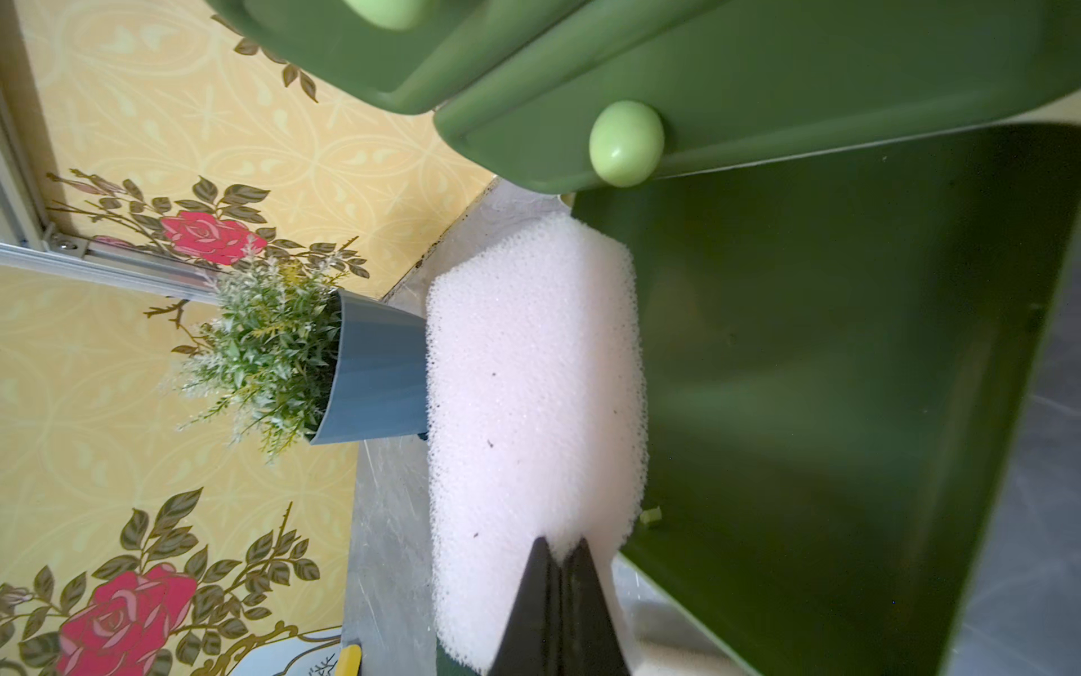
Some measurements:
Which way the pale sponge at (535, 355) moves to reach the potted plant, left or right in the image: left.
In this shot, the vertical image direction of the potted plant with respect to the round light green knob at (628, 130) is down.
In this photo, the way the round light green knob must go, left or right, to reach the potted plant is left.
